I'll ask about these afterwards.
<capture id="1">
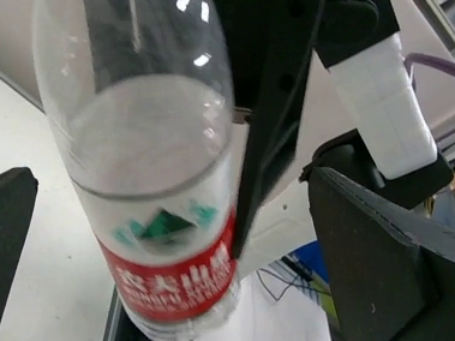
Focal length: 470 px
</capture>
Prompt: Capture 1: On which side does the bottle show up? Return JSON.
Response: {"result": "left"}

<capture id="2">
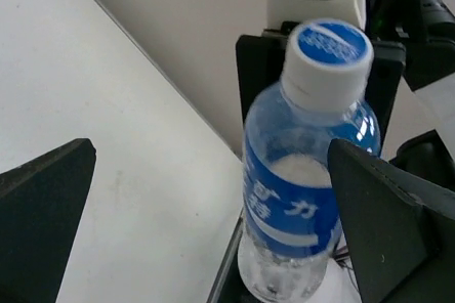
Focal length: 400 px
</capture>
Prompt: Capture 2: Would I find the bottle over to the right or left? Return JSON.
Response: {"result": "right"}

